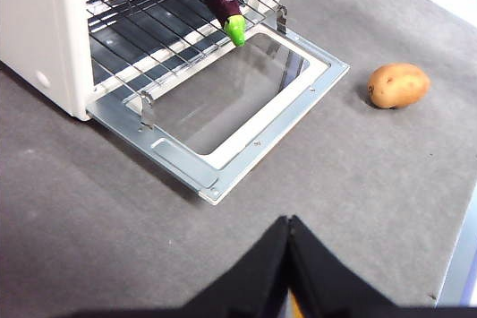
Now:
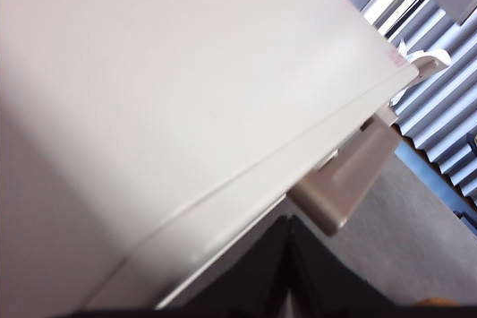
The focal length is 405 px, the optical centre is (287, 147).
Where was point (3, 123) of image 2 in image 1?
out of view
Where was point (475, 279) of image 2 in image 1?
[471, 62]
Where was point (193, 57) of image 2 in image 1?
out of view
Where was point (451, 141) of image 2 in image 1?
out of view
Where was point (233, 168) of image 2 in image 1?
out of view
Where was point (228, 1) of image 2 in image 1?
out of view
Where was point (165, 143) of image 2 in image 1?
out of view
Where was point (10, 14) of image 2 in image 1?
out of view
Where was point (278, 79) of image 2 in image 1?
out of view
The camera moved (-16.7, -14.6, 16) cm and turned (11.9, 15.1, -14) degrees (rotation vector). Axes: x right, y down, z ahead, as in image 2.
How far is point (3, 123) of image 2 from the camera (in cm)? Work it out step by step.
Same point in image 1: out of view, so can't triangulate
Depth by eye: about 9.5 cm
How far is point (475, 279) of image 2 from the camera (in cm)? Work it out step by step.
Same point in image 1: (471, 62)
Lens distortion: small
Corrected for the turn = (471, 62) rotated by (-11.9, -15.1, 14) degrees = (357, 181)
Shift in x = 357 - 475 = -118 px
Pixels from centre = 357 - 287 = 70 px
Depth = (focal length * move right - pixels from centre * move ahead) / shift = (405 * (-16.7) - 70 * 16) / (-118) = (-6763.5 - 1120) / (-118) = -7883.5 / (-118) = 66.8 cm
